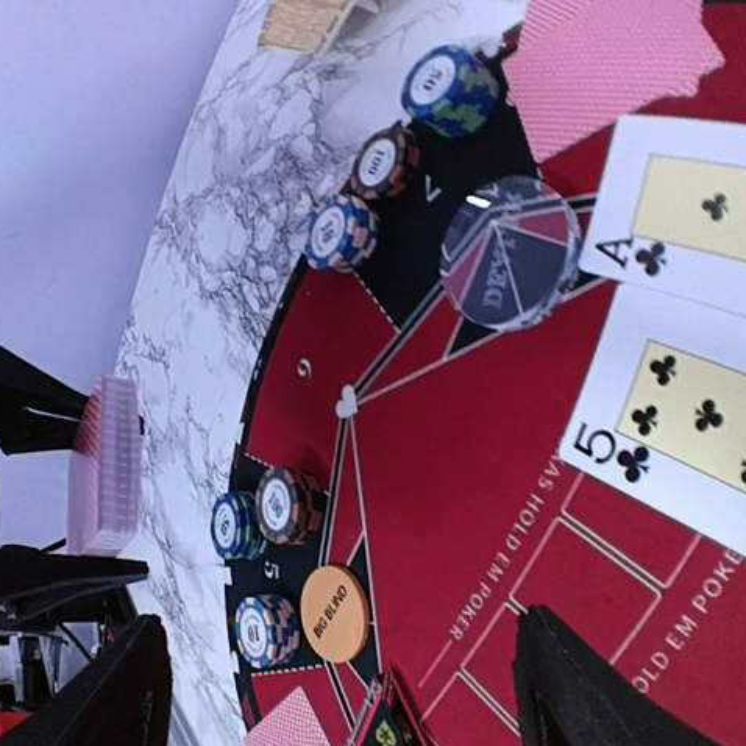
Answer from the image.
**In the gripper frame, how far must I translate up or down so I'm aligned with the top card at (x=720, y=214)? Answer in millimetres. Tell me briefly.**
Go 72 mm up.

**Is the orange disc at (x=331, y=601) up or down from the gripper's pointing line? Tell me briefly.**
You'd move down.

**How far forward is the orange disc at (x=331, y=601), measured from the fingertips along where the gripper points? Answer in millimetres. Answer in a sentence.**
The approach depth from the fingertips to the orange disc at (x=331, y=601) is about 107 mm.

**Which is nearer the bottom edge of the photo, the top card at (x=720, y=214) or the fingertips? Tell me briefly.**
The fingertips are closer to the bottom edge than the top card at (x=720, y=214).

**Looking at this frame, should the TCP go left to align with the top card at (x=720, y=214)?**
No.

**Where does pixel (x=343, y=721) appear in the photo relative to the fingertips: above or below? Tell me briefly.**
In the photo, pixel (x=343, y=721) is below the fingertips.

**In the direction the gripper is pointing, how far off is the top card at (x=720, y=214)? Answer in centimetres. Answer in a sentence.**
The along-axis distance from the fingertips to the top card at (x=720, y=214) works out to 8.1 cm.

